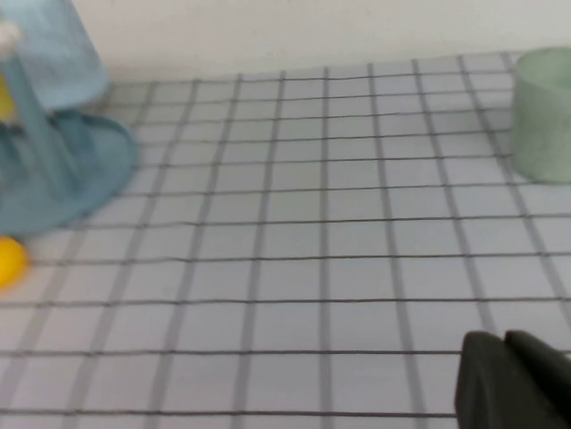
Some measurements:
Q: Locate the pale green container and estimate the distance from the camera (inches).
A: (542, 114), 14.2 inches
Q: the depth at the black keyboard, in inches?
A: not found
